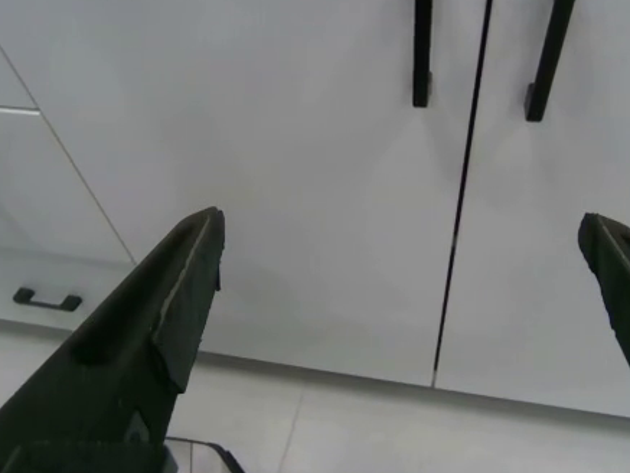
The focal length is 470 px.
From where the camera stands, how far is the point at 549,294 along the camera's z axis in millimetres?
473

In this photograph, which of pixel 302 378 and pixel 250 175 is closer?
pixel 250 175

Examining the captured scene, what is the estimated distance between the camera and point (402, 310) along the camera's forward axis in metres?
0.567

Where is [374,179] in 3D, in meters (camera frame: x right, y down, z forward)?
(0.054, -0.051, 0.424)

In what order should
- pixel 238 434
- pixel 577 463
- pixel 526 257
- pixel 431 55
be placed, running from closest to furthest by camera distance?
pixel 431 55, pixel 526 257, pixel 577 463, pixel 238 434

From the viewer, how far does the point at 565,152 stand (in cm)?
34.9

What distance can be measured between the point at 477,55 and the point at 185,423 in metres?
0.740

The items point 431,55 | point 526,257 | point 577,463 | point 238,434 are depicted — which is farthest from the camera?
point 238,434

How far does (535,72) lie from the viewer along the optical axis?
0.314m

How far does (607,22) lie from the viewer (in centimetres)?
27.6

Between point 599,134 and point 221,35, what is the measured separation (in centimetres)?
29.0

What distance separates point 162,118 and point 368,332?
36.2 centimetres

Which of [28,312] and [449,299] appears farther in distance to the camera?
[28,312]

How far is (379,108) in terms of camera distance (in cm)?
36.9

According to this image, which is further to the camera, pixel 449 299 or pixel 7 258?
pixel 7 258

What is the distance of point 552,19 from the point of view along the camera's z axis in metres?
0.271

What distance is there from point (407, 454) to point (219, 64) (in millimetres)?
616

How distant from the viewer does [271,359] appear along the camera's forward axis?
2.448ft

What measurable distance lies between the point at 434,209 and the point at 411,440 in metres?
0.451

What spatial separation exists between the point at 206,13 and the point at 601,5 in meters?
0.264

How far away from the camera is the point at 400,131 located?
379 millimetres

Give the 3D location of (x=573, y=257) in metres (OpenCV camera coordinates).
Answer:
(0.246, 0.020, 0.425)

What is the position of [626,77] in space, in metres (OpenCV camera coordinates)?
(0.210, -0.108, 0.295)
